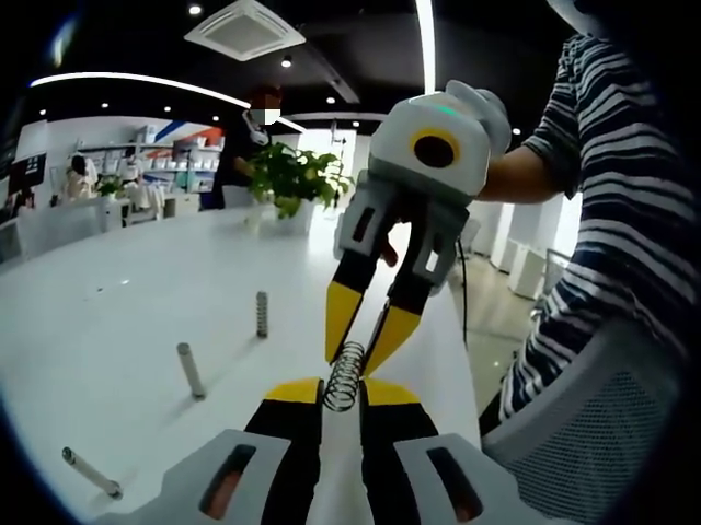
| closest to lens, the spring at column 343, row 377 or the surface at column 150, row 291 | The spring at column 343, row 377 |
| closest to lens, the surface at column 231, row 100 or the surface at column 193, row 350 | The surface at column 193, row 350 |
| closest to lens, the surface at column 418, row 81 or the surface at column 176, row 230 | The surface at column 176, row 230 |
| closest to lens, the surface at column 241, row 231 or the surface at column 310, row 360 | The surface at column 310, row 360 |
